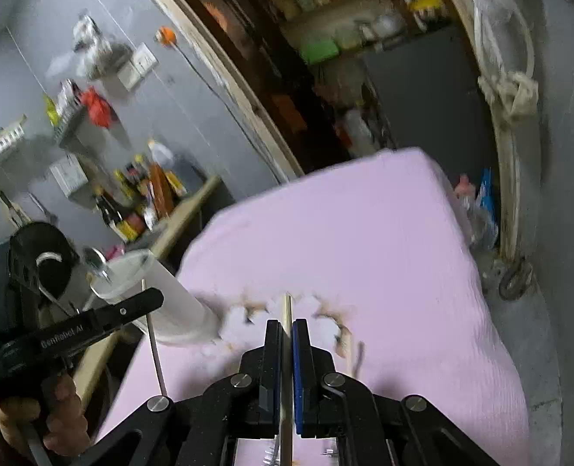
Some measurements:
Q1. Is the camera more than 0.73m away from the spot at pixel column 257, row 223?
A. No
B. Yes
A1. A. No

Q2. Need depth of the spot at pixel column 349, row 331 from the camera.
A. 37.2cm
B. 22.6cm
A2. B. 22.6cm

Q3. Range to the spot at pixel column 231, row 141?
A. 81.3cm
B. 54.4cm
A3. A. 81.3cm

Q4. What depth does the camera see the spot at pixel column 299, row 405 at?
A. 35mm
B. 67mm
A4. B. 67mm

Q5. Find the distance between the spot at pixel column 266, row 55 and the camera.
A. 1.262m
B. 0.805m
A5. A. 1.262m

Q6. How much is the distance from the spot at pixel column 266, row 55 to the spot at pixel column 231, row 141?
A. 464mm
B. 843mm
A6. B. 843mm

